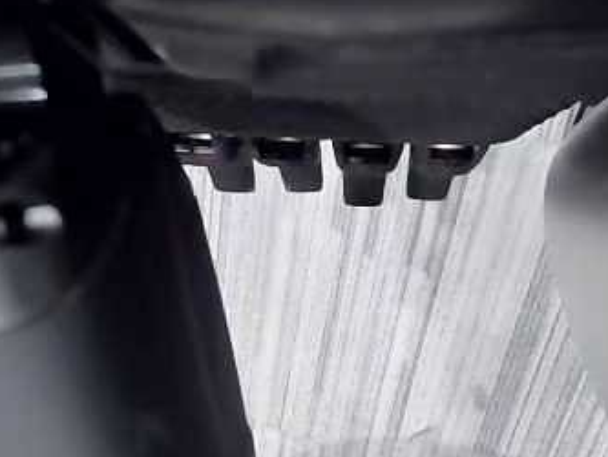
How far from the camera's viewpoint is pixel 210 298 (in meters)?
0.078

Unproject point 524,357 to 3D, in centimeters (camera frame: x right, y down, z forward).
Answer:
(29.6, 17.4, 70.8)

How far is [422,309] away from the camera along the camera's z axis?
0.740 meters

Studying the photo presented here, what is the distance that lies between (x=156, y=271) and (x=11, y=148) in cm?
1.8

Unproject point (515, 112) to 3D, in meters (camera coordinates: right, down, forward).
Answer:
(0.030, -0.017, 0.076)

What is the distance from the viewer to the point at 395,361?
31.08 inches

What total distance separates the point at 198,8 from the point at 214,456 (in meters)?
0.056

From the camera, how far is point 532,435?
746 millimetres

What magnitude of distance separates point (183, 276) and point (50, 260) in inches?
0.75

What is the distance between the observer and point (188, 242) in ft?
0.235

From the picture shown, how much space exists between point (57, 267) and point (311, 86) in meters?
0.033

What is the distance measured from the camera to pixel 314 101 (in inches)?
2.82

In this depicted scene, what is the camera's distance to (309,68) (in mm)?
62

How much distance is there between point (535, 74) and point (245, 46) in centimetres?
3.3

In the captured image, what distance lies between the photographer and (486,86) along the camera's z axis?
2.59 inches

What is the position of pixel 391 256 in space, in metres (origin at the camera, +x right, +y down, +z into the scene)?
(0.117, 0.038, 0.725)

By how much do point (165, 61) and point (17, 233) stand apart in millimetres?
23

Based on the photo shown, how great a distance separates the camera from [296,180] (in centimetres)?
14.1
